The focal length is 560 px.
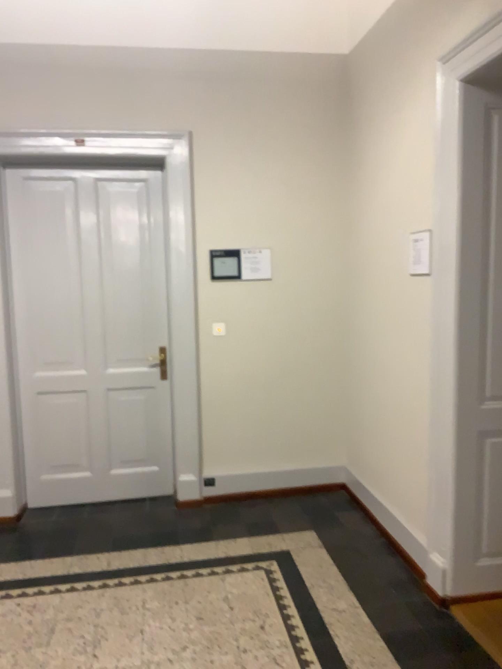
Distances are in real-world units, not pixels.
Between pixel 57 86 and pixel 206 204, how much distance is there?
1.17 m

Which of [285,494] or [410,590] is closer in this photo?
[410,590]

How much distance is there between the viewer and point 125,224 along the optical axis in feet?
12.5

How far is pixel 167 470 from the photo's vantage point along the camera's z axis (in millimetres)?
3980

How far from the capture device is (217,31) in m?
3.46

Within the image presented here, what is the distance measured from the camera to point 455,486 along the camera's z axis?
2568mm

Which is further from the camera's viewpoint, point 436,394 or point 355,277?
point 355,277

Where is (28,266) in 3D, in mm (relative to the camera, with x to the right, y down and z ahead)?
(-1467, -402, 3727)

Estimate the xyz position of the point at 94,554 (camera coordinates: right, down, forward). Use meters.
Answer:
(-0.87, 1.26, 3.12)

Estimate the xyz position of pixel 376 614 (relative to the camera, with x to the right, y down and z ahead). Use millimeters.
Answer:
(572, 1297, 2537)

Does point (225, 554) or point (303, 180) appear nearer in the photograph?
point (225, 554)

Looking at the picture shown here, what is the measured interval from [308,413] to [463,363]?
1629 mm

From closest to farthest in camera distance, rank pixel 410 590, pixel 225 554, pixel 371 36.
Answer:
pixel 410 590 → pixel 225 554 → pixel 371 36

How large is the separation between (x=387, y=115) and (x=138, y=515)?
2955 millimetres

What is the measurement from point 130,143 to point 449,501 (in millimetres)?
2776

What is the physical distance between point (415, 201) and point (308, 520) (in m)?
2.06

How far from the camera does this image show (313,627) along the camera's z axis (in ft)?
8.05

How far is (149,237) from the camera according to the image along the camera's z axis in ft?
12.6

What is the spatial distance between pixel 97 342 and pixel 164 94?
1702 millimetres

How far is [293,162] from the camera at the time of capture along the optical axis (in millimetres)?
3789

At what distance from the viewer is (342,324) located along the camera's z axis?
3949 millimetres

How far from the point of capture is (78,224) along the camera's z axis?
12.4 feet

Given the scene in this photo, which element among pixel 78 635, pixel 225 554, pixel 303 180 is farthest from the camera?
pixel 303 180
